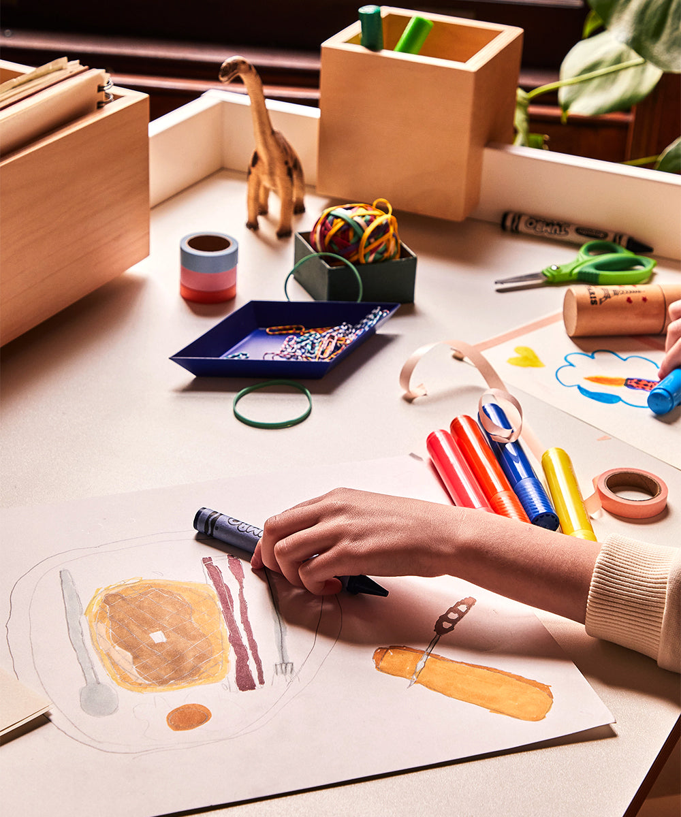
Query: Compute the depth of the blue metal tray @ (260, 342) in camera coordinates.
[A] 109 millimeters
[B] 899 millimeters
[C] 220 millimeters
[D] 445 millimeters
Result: [B] 899 millimeters
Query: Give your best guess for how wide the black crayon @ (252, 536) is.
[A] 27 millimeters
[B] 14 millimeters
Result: [B] 14 millimeters
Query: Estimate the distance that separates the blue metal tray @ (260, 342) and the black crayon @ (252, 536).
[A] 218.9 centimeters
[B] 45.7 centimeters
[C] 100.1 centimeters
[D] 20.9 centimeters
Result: [D] 20.9 centimeters
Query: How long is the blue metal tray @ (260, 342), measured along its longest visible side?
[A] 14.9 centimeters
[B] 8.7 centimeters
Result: [A] 14.9 centimeters
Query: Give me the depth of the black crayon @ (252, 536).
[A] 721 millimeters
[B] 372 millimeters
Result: [A] 721 millimeters
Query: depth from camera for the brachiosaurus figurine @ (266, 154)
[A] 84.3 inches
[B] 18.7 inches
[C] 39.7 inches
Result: [C] 39.7 inches
